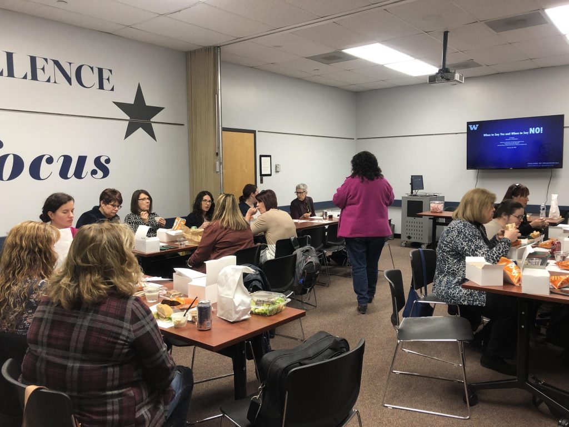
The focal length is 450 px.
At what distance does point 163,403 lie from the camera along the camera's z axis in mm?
1741

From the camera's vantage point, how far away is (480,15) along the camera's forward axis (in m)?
4.91

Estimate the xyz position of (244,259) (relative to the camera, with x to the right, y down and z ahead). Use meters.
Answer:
(-0.35, 0.40, 3.87)

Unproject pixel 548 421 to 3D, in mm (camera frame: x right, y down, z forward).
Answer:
(1559, 1224, 2641)

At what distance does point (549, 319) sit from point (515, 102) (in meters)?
5.35

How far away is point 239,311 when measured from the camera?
2250 millimetres

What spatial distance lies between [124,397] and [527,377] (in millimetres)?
2413

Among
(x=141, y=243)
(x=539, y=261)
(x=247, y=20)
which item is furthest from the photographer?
(x=247, y=20)

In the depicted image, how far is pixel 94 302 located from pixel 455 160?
817 centimetres

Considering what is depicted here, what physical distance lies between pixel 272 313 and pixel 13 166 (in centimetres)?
372

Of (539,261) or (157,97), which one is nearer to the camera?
(539,261)

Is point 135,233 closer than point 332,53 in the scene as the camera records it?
Yes

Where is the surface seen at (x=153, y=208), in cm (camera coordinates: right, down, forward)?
(-177, -6, 604)

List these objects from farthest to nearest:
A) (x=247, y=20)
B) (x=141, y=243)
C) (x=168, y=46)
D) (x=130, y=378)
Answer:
(x=168, y=46), (x=247, y=20), (x=141, y=243), (x=130, y=378)

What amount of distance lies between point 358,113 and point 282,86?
8.61ft

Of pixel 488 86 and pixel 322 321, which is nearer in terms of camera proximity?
pixel 322 321

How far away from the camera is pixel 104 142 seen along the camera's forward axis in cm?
542

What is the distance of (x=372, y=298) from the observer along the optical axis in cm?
491

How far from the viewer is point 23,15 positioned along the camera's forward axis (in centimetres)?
465

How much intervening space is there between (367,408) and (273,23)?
4141 millimetres

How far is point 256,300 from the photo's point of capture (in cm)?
243

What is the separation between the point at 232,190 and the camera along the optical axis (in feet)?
23.1

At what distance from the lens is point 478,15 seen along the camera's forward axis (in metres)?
4.91
